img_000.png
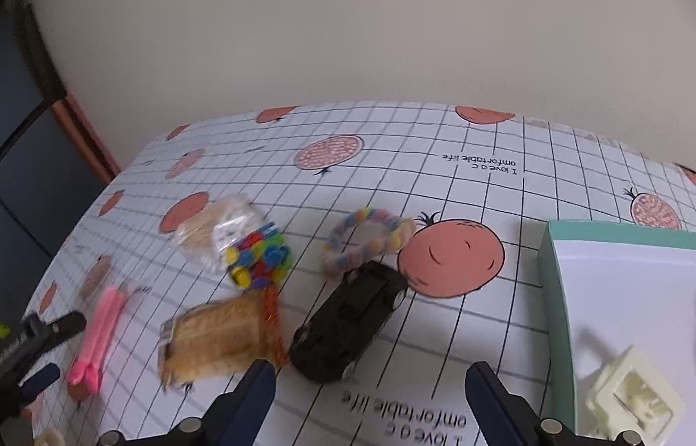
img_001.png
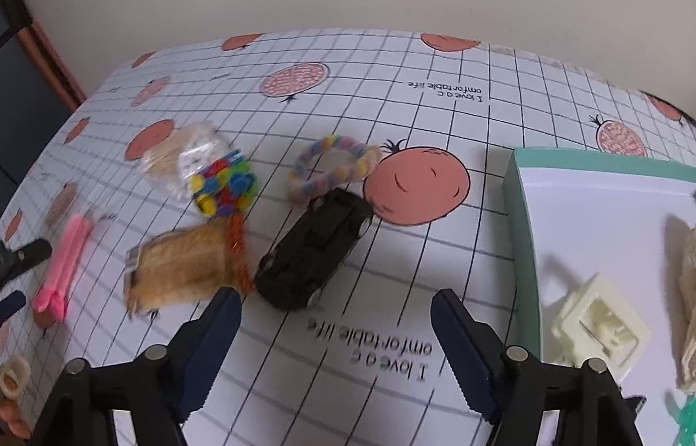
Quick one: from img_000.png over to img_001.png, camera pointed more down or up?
down
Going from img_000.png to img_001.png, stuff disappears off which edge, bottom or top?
top
